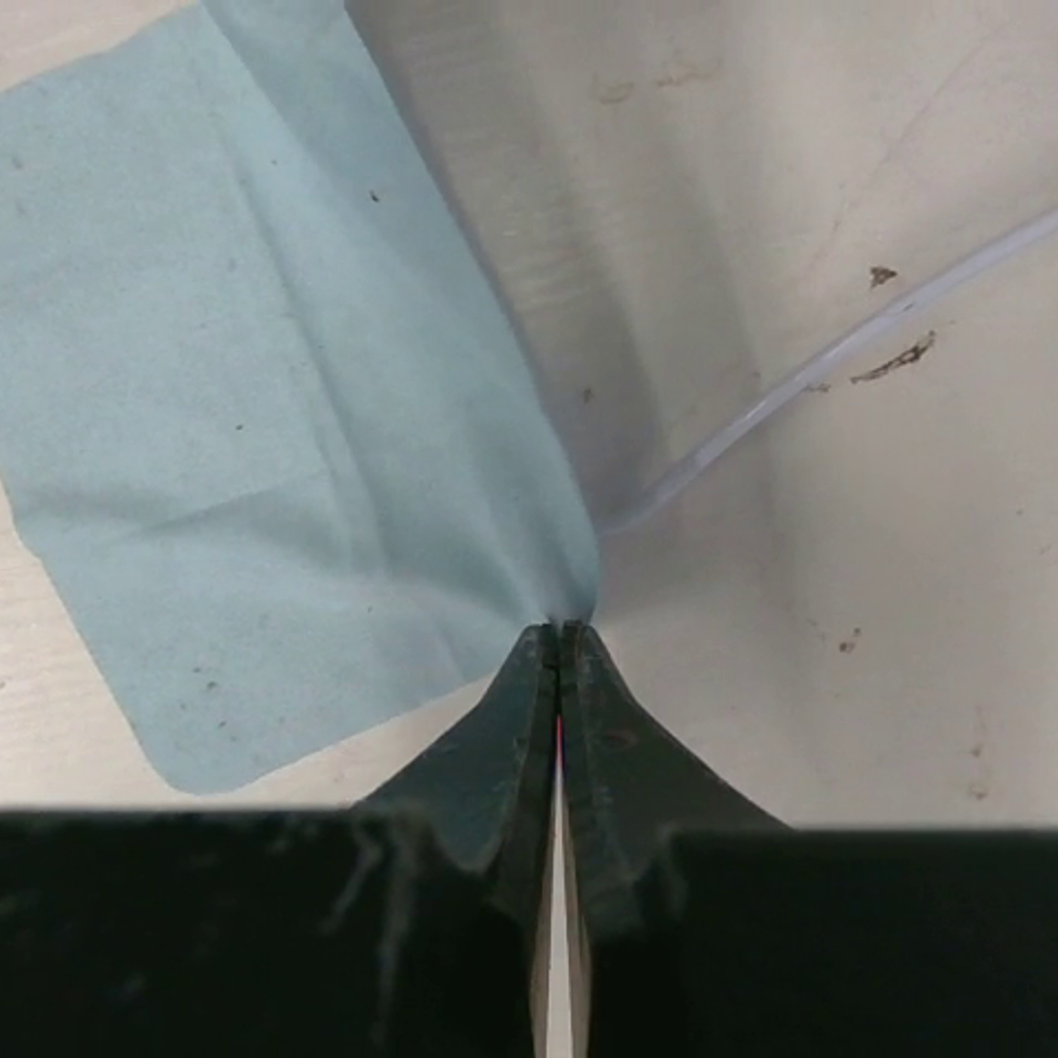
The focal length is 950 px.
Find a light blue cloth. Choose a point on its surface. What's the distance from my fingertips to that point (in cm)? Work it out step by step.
Where the fingertips would meet: pixel (560, 651), depth ≈ 14.9 cm
Light blue cloth: pixel (225, 340), depth ≈ 18.1 cm
Ahead = object depth - fingertip depth = 18.1 - 14.9 = 3.2 cm
Right of the fingertips ≈ -6.4 cm
Down from the fingertips ≈ -5.5 cm
Total distance = √(ahead² + right² + down²) = √(3.2² + (-6.4)² + (-5.5)²) = 9.0 cm
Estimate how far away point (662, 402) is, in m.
0.183
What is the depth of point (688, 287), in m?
0.180
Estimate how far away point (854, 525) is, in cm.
18.7
